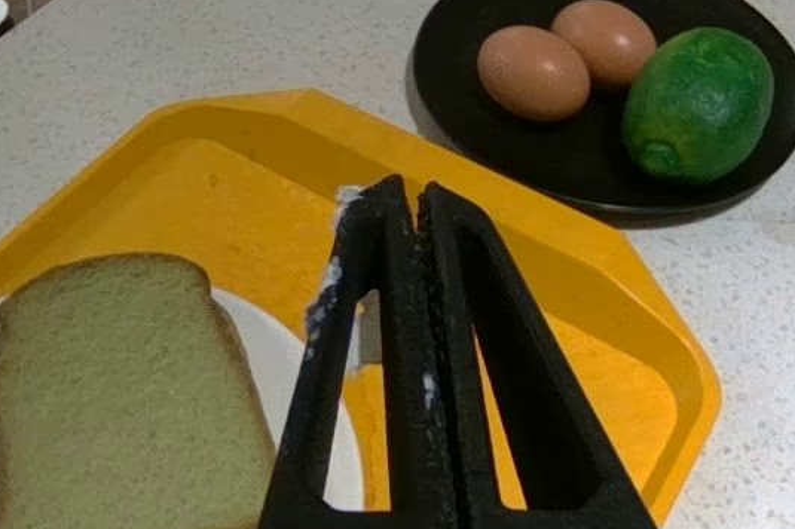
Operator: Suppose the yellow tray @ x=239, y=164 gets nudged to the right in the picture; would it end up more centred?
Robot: yes
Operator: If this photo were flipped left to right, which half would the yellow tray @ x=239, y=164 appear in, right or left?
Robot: right
